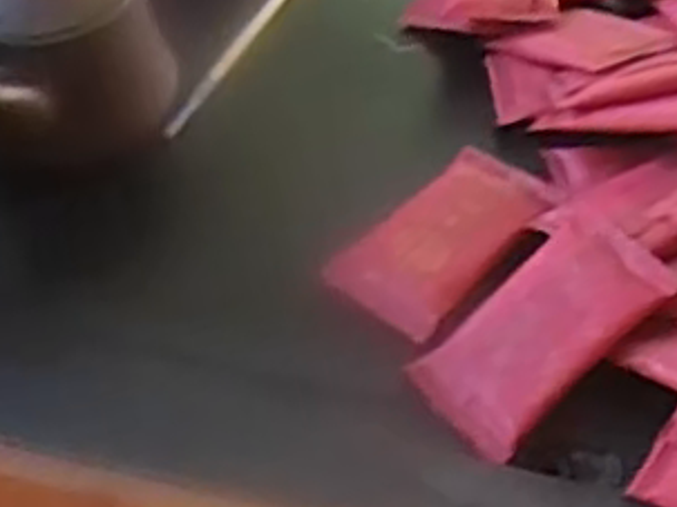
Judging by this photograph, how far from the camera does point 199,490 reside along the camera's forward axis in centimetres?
41.2

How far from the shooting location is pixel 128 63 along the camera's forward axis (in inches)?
20.10

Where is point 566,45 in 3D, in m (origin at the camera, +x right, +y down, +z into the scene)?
(0.097, -0.088, 0.540)

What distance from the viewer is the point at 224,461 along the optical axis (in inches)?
16.60

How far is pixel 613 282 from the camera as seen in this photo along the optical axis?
0.44 metres

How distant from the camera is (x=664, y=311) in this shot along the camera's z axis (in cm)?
43.6

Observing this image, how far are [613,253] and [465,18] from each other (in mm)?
163

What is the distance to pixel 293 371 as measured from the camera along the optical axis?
1.486 ft

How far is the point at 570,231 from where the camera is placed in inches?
18.32

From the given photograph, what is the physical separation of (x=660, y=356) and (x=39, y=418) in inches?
8.33

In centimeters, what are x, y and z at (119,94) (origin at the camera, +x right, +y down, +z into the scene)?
(-8.6, -6.3, 51.1)

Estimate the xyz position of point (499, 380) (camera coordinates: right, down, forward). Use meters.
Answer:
(0.056, 0.044, 0.443)

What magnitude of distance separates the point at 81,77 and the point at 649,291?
0.23m

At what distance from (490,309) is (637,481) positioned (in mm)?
84

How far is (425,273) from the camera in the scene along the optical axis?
1.572ft

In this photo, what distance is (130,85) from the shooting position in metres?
0.51

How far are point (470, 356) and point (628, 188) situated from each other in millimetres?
89

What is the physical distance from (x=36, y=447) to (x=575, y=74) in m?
0.25
